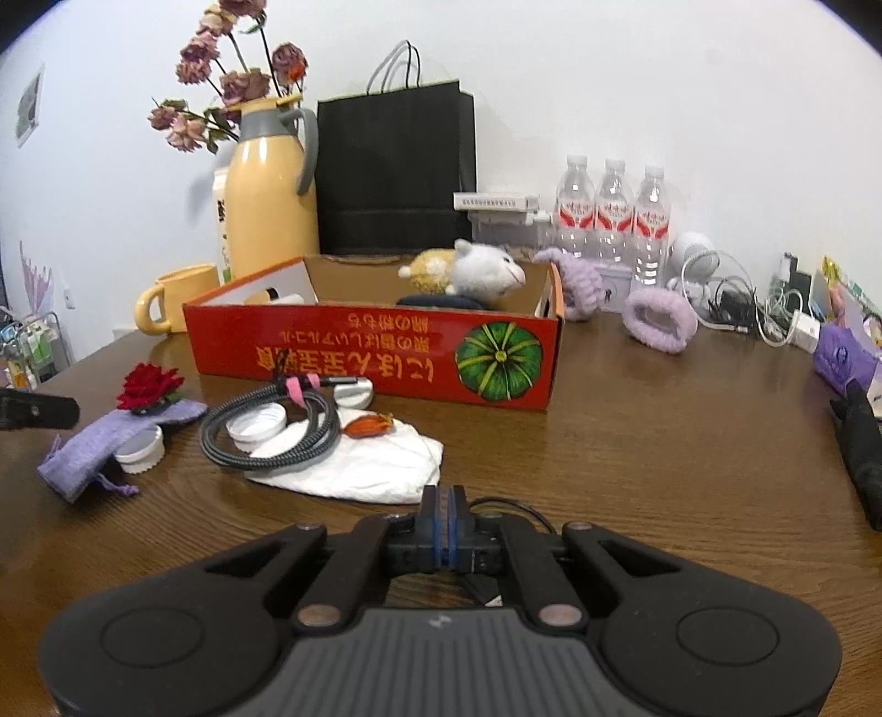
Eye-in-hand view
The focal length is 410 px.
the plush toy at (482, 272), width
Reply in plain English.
Around 4.6 cm across.
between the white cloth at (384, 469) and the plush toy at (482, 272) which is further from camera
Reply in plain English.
the plush toy
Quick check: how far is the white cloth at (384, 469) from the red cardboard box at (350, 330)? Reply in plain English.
12.3 cm
